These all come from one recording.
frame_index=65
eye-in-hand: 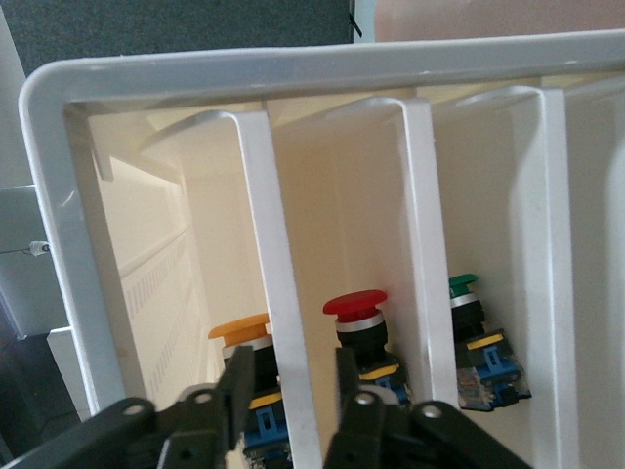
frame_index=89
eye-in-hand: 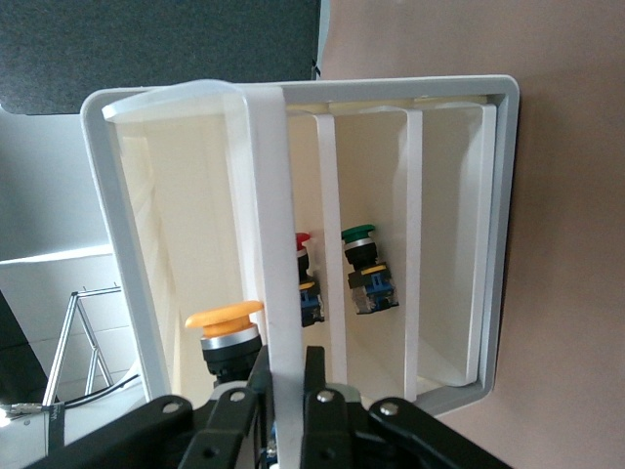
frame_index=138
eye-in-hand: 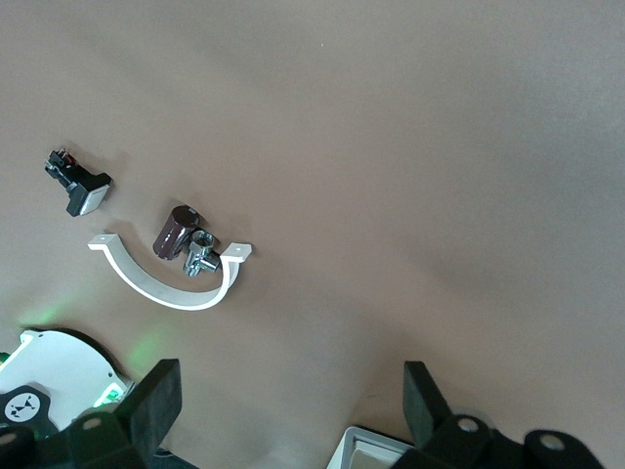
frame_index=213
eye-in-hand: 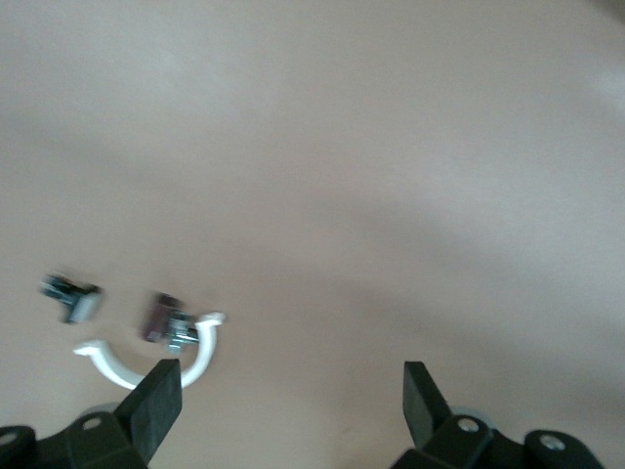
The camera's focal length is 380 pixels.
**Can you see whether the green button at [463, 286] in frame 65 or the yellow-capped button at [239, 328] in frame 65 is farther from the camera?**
green button

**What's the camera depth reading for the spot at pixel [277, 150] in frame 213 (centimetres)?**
47.4

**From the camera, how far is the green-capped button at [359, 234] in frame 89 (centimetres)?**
34.4

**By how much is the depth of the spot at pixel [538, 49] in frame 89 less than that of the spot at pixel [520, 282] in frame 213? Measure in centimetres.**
26.9

